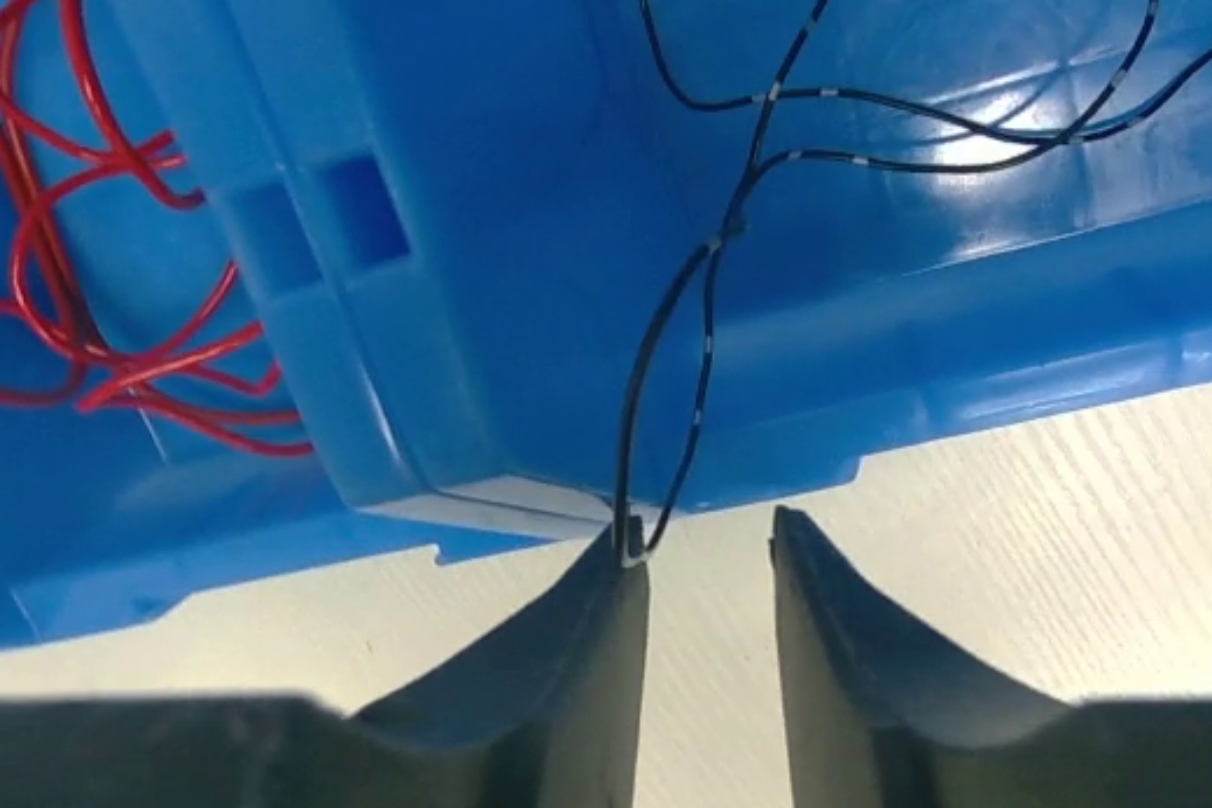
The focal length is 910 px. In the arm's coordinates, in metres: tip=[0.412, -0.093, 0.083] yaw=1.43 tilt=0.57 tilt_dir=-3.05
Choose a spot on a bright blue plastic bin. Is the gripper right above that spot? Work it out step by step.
Bright blue plastic bin: pixel (395, 64)
Going straight down, the gripper lands at: (720, 500)
Error right in the image ≈ -0.027 m
Error up in the image ≈ 0.070 m
Image right, in the arm's axes = (cos(yaw), sin(yaw)) = (cos(1.43), sin(1.43)) = (0.140, 0.990)
Image up, in the arm's axes = (-sin(yaw), cos(yaw)) = (-0.990, 0.140)
Move = error right × image right + error up × image up = -0.027 × (0.140, 0.990) + 0.070 × (-0.990, 0.140) = (-0.073, -0.017) m
Target = tip + move = (0.412, -0.093) + (-0.073, -0.017) = (0.339, -0.110) m
Distance to move = √((-0.073)² + (-0.017)²) = 0.075 m
Lined up (within 0.02 m)? 0.075 ≥ 0.02, so no
